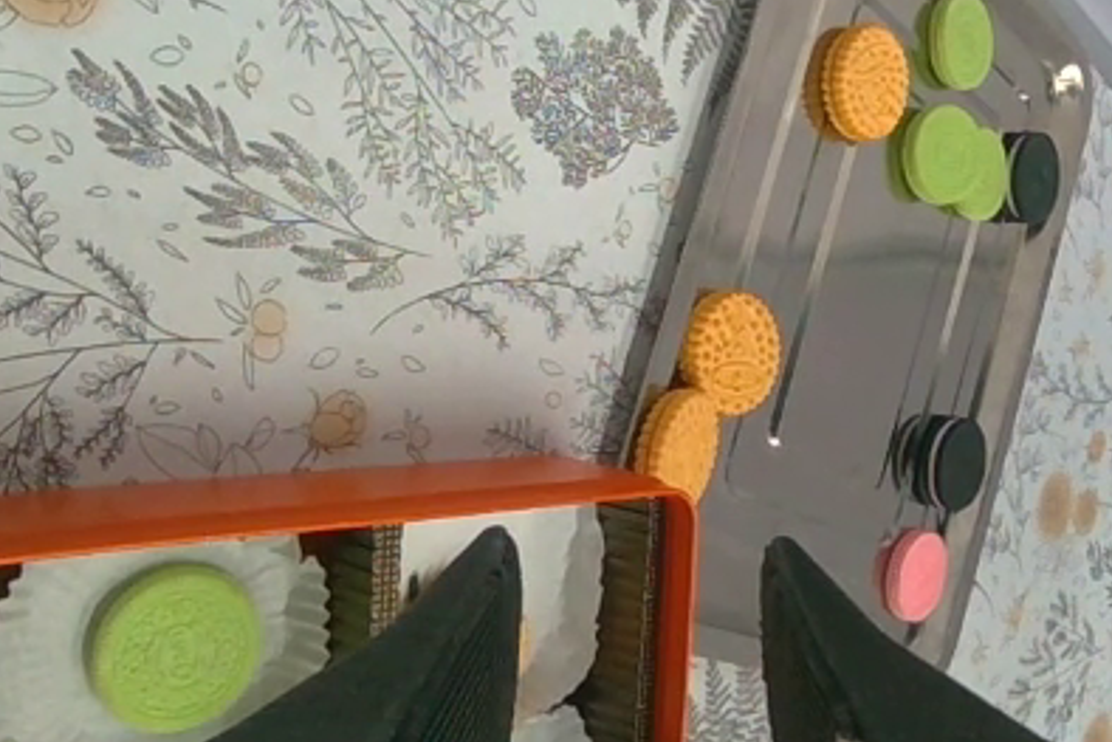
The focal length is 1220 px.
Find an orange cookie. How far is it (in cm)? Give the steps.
Position in the image: (732, 328)
Edges: (711, 392), (759, 296)
Apparent span = sqrt((759 - 711)^2 + (392 - 296)^2) = 107 px
Physical span: about 4.2 cm
Depth = focal length * physical span / apparent span = 1220 * 4.2 / 107 = 47.9 cm
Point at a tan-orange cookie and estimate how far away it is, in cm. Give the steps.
Position in the image: (867, 71)
Edges: (866, 23), (866, 139)
Apparent span = 139 - 23 = 116 px
Physical span: about 4.7 cm
Depth = focal length * physical span / apparent span = 1220 * 4.7 / 116 = 49.4 cm
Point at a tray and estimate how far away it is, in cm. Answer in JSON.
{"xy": [898, 286], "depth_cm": 55.8}
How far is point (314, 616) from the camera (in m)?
0.34
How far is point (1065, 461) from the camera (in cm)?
69.4
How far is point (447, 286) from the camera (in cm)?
38.6
